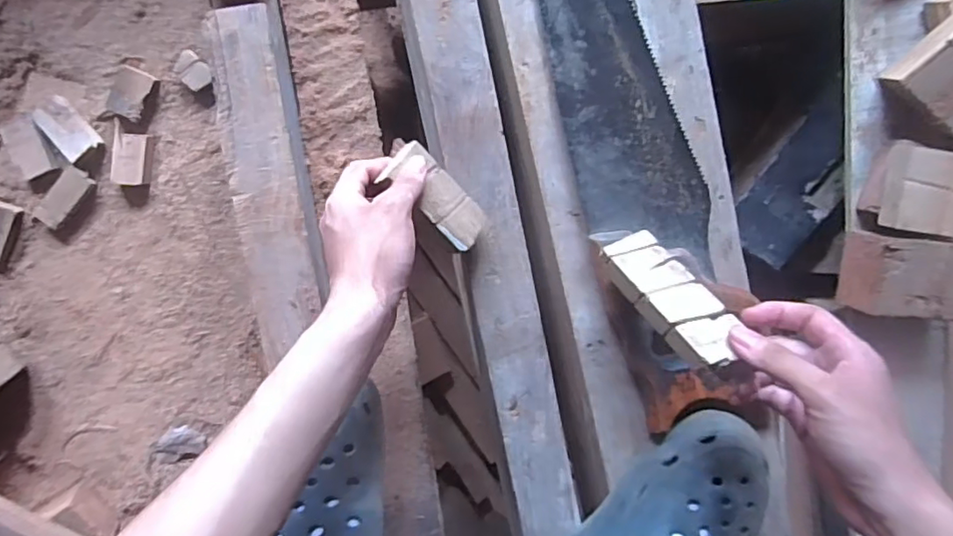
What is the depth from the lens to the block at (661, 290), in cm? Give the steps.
Edges: (618, 238), (735, 361)
True size across the line of sight ≈ 11.4 cm
Size in the image = √((735 − 618)² + (361 − 238)²) = 170 px
Focal length ≈ 590 px
Distance = focal length × true size / size in the image = 590 × 11.4 / 170 = 39.6 cm
